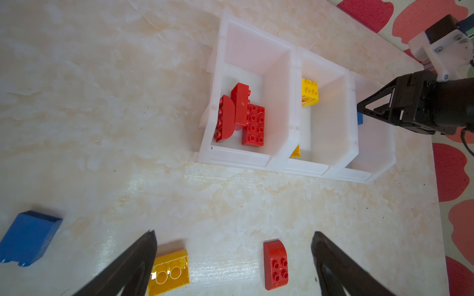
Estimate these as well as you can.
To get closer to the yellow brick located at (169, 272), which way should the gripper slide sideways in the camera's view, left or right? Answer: left
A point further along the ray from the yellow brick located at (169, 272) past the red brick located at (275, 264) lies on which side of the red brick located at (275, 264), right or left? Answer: right
